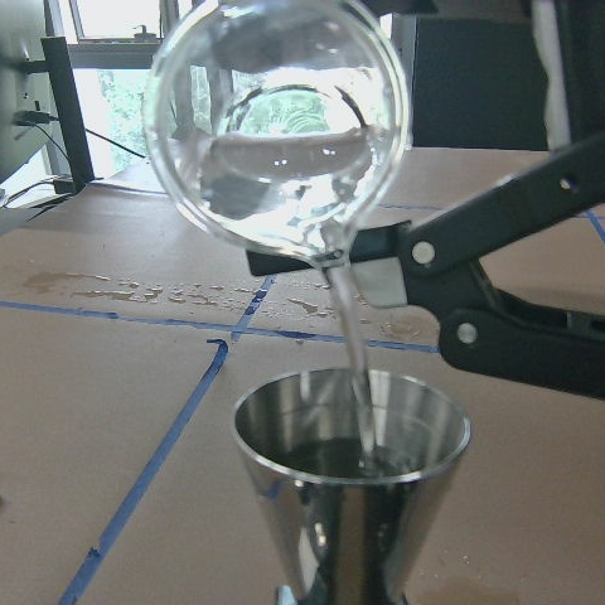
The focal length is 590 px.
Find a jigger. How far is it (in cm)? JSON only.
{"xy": [349, 526], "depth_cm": 17.3}
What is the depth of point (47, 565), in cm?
33.7
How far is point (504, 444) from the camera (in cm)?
42.1
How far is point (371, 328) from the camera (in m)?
0.570
